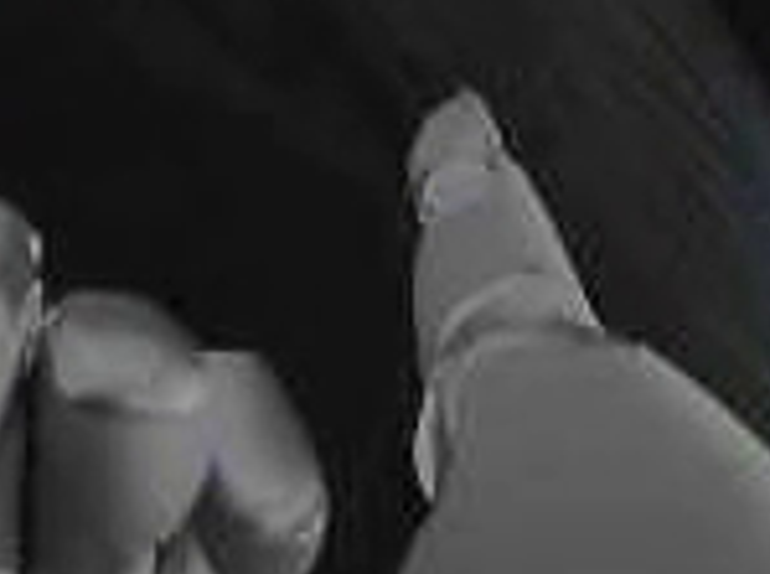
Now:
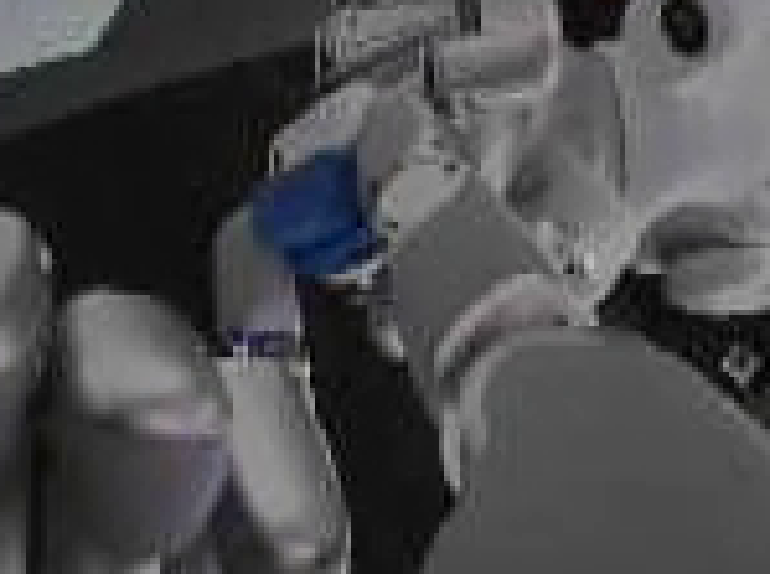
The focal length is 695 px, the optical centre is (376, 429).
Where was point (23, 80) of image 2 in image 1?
out of view
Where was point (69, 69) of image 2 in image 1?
out of view
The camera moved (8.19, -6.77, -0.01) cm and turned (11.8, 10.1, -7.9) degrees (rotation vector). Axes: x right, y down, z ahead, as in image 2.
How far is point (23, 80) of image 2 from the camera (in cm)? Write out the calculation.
In image 1: out of view, so can't triangulate
Depth by eye ≈ 32.3 cm
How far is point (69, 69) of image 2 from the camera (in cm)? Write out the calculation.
In image 1: out of view, so can't triangulate
Depth by eye ≈ 35.4 cm
